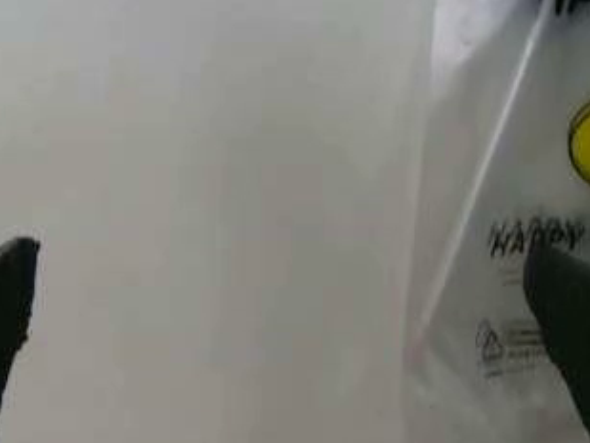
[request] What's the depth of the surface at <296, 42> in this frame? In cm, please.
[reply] approx. 49.2 cm
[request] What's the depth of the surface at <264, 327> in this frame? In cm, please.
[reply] approx. 56.1 cm
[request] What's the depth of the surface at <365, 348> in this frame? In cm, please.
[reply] approx. 56.3 cm
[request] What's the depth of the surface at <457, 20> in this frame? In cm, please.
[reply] approx. 46.8 cm
